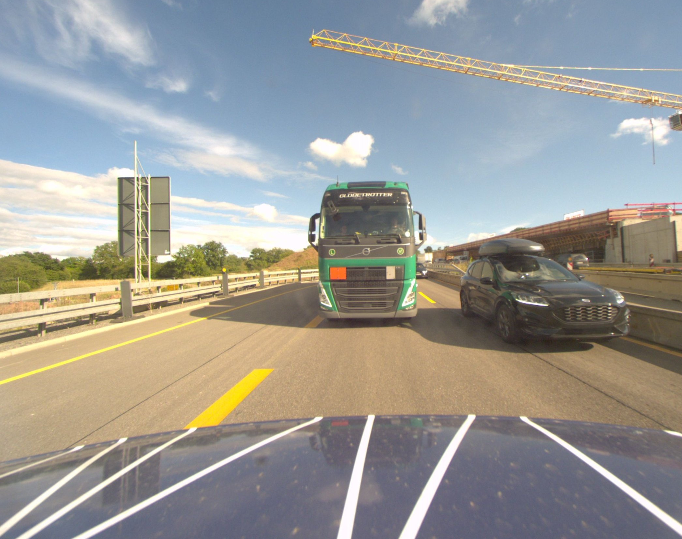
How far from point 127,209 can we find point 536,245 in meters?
50.9

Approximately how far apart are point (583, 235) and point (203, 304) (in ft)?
136

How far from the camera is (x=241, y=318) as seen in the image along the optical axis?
1031 centimetres

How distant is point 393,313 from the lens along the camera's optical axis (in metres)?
7.18

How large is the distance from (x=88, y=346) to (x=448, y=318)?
29.6 feet

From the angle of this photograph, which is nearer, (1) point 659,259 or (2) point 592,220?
(1) point 659,259

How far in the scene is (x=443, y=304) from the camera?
439 inches

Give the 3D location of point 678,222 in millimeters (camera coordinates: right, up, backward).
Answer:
(28617, 3971, -22086)

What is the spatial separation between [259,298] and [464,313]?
36.3ft

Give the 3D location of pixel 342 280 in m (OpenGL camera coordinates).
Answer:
(0.08, -0.25, -6.91)

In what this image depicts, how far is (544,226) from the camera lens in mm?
38474

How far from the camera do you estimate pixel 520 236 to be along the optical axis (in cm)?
4511

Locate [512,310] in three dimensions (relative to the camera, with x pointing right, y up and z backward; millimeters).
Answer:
(3164, -764, -5135)

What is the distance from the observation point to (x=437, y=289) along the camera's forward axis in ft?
55.5

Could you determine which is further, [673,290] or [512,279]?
[673,290]

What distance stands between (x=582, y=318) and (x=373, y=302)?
4.00m

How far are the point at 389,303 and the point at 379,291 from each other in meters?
0.58

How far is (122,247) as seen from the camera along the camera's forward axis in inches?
478

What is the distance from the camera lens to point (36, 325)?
7459 millimetres

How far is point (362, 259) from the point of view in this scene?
268 inches

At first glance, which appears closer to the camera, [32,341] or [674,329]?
[674,329]

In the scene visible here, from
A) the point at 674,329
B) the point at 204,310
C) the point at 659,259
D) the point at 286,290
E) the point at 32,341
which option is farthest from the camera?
the point at 659,259

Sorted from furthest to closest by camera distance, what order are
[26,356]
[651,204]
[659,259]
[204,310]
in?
1. [651,204]
2. [659,259]
3. [204,310]
4. [26,356]
